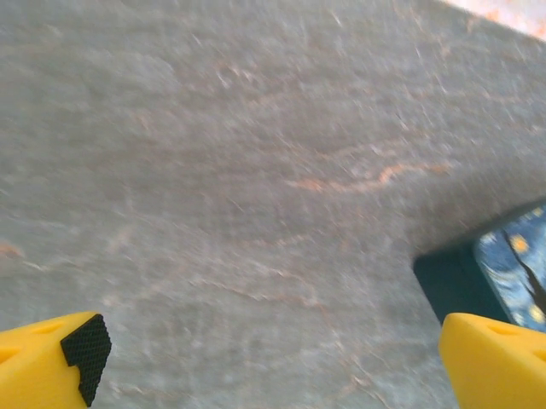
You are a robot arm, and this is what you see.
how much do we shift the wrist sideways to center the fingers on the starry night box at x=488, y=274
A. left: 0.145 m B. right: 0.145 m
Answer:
B. right: 0.145 m
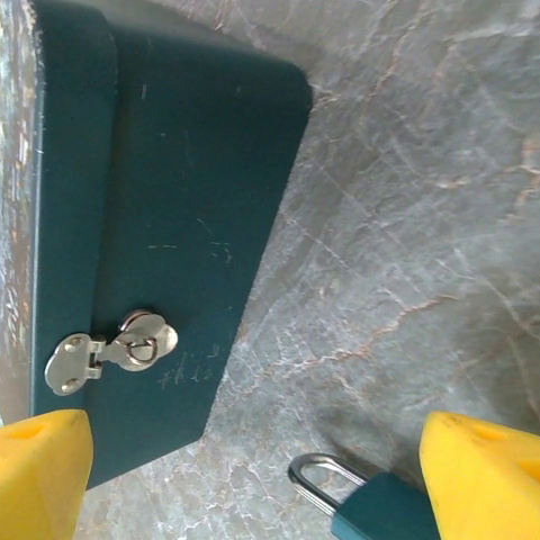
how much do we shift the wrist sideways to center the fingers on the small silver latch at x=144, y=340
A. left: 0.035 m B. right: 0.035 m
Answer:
A. left: 0.035 m
